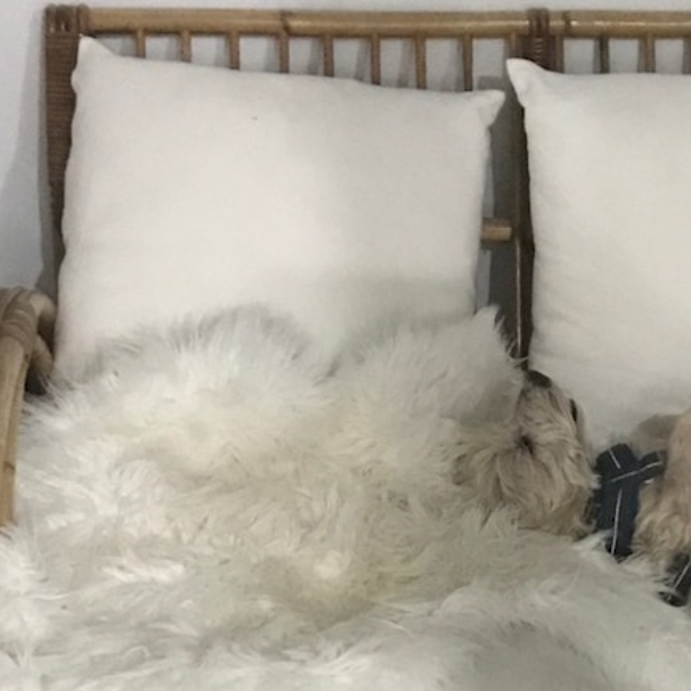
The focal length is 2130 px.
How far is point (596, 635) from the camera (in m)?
2.01
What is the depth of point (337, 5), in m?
2.50
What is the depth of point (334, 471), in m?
2.20
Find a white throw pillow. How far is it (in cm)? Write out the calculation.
Location: (265, 198)
Edges: (67, 201), (482, 195)
Apparent span = sqrt((482 - 67)^2 + (201 - 195)^2) = 415 px
Real span ≈ 45.9 cm
Distance from the camera = focal length * real span / apparent span = 2130 * 45.9 / 415 = 235.6 cm
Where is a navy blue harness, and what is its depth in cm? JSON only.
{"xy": [629, 501], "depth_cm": 218.5}
